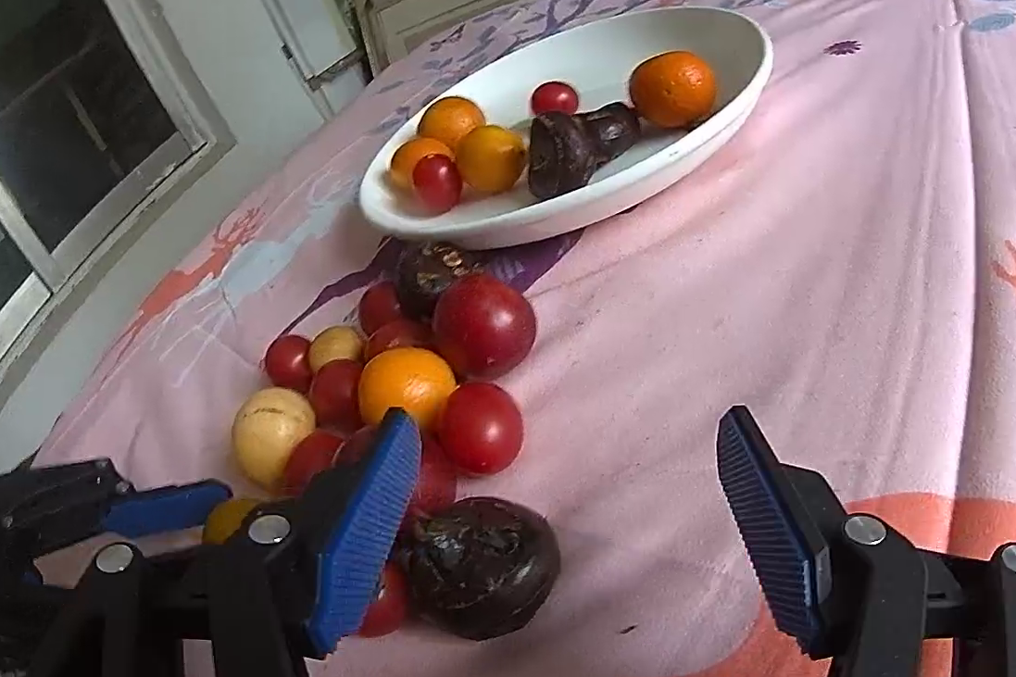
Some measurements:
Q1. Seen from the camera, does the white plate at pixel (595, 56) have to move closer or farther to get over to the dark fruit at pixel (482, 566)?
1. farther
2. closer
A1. 2

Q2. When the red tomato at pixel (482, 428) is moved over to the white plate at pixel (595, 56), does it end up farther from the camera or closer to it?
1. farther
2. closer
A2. 1

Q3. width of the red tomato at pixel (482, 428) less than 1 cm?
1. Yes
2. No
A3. 2

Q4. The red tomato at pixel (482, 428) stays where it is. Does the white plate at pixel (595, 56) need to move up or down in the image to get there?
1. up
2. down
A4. 2

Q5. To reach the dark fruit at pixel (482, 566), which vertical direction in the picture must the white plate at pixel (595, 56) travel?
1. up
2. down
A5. 2

